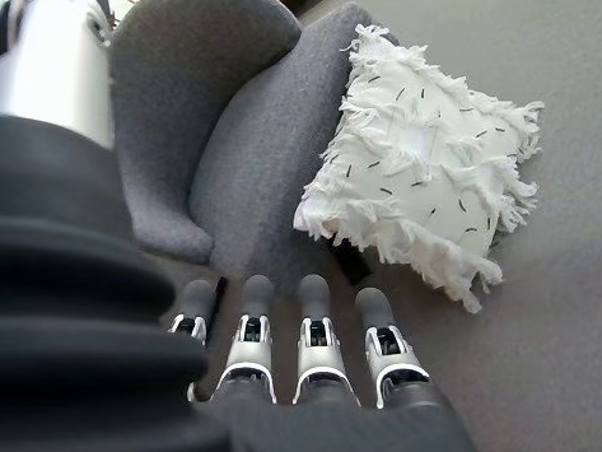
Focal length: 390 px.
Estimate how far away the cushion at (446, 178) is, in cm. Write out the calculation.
Actual size ≈ 39.1 cm
Opposite edges: (338, 127), (523, 215)
Size in pixels = √((523 − 338)² + (215 − 127)²) = 205 px
Depth = focal length × actual size / size in pixels = 390 × 39.1 / 205 = 74.4 cm
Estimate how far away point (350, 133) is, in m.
0.722
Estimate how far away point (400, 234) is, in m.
0.698
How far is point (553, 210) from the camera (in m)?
0.736
